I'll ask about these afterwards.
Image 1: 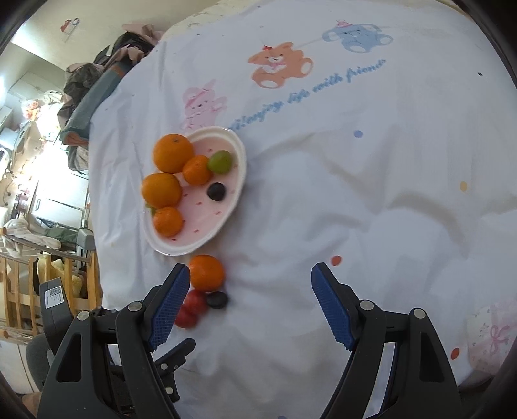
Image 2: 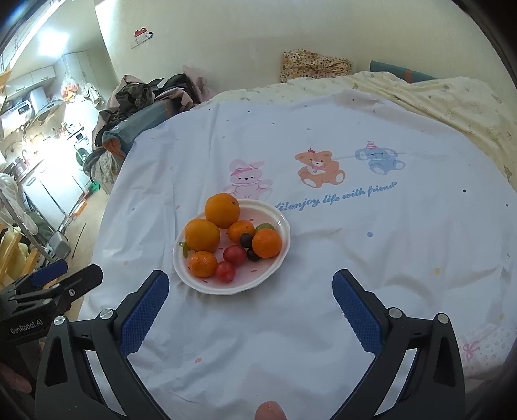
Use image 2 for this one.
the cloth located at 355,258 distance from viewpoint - 256 millimetres
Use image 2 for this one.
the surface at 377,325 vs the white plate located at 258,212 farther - the white plate located at 258,212
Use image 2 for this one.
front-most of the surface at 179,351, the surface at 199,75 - the surface at 179,351
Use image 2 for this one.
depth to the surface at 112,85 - 2105 millimetres
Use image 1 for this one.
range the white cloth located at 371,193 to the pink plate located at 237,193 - 139 millimetres
